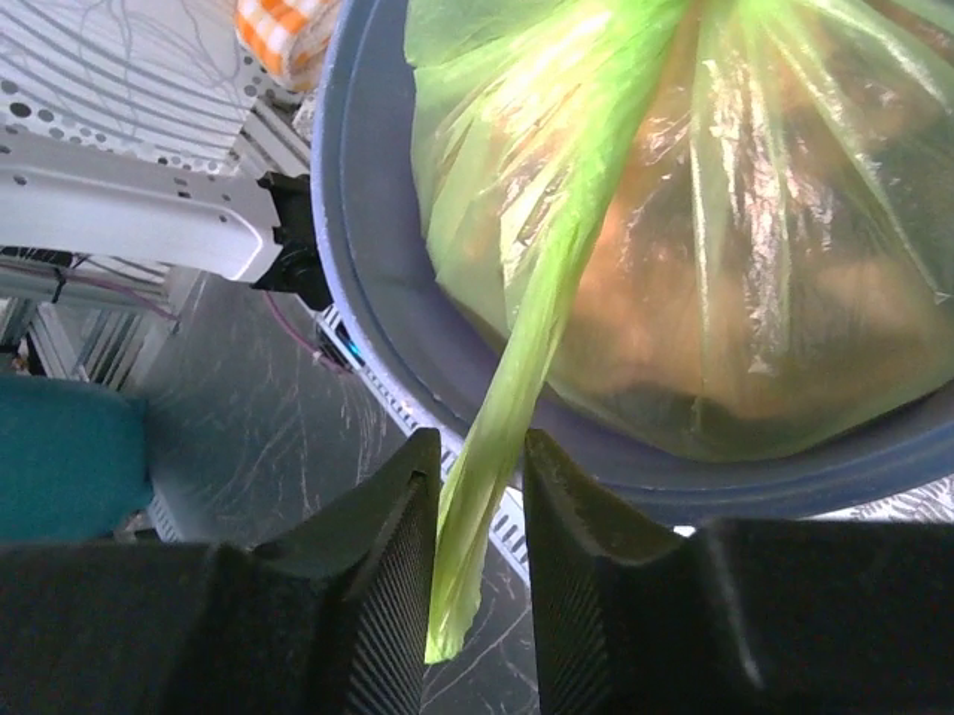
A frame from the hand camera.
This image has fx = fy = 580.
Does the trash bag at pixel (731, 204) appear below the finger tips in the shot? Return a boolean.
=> false
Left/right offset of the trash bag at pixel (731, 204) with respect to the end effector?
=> right 57 millimeters
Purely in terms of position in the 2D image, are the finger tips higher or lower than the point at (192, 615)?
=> higher
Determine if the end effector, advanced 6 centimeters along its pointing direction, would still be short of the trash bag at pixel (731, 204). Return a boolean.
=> false
